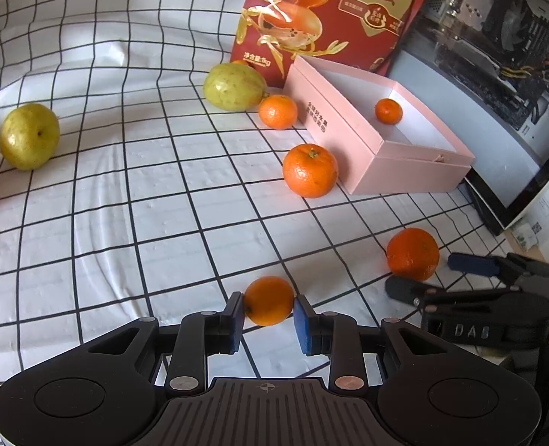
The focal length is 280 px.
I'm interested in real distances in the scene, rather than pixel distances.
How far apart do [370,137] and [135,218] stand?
20.3cm

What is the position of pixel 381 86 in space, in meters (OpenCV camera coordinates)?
(0.175, -0.222, 0.396)

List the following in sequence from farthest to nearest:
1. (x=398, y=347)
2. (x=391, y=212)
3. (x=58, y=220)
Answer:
(x=391, y=212) > (x=58, y=220) > (x=398, y=347)

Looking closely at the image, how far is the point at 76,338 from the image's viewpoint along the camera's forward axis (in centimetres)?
12.3

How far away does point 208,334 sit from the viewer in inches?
3.70

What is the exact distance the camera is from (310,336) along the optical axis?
10.1cm

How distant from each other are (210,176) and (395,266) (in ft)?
0.552

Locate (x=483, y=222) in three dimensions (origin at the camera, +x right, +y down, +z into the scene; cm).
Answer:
(30.7, -0.5, 32.9)

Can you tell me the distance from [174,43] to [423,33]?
1.440 feet

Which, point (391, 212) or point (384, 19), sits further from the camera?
point (384, 19)

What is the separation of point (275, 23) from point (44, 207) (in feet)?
1.132

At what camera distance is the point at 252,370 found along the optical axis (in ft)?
0.472

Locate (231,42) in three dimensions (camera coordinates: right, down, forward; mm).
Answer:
(-65, -281, 370)

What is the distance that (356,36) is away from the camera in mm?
324

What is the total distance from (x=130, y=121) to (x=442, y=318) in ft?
1.042

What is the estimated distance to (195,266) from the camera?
0.579ft

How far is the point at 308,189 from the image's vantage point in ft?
0.738

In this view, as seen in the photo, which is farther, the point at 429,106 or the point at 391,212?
the point at 429,106

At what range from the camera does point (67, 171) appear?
0.193 meters

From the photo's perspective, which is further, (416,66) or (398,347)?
(416,66)

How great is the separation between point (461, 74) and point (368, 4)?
272 millimetres

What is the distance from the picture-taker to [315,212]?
23.7 centimetres

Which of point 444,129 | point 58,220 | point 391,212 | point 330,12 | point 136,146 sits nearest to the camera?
point 58,220
